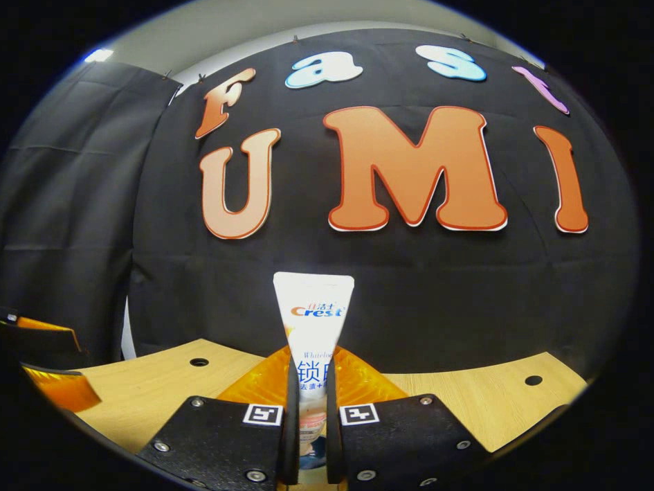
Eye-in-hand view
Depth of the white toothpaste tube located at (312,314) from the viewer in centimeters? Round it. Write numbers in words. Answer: Twelve centimetres
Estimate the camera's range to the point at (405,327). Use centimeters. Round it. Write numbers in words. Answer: Forty-two centimetres
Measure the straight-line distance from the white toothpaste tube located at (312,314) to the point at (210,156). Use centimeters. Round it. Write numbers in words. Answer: Sixty-seven centimetres
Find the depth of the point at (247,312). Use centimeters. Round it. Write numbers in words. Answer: Fifty-four centimetres
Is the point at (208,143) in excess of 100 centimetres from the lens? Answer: No
